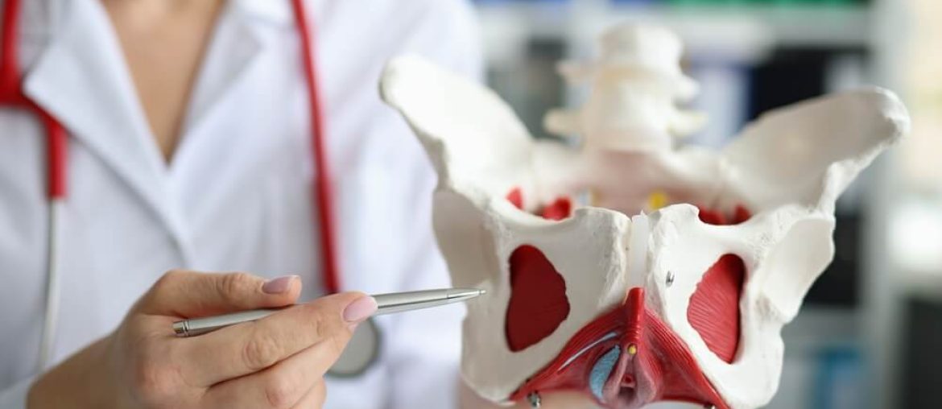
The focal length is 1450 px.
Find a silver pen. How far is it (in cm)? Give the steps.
Pixel: (382, 308)
Endpoints: (173, 328), (484, 291)
Size in pixels = √((484 - 173)² + (328 - 291)²) = 313 px
Real size ≈ 13.6 cm
Distance = focal length · real size / size in pixels = 1450 · 13.6 / 313 = 63.0 cm
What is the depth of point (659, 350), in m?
0.597
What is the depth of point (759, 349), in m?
0.637
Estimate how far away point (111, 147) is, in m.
0.895
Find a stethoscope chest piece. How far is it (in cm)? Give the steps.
Pixel: (359, 352)
Endpoints: (340, 377), (377, 326)
Size in pixels = √((377 - 340)² + (377 - 326)²) = 63 px
Real size ≈ 3.7 cm
Distance = focal length · real size / size in pixels = 1450 · 3.7 / 63 = 85.2 cm
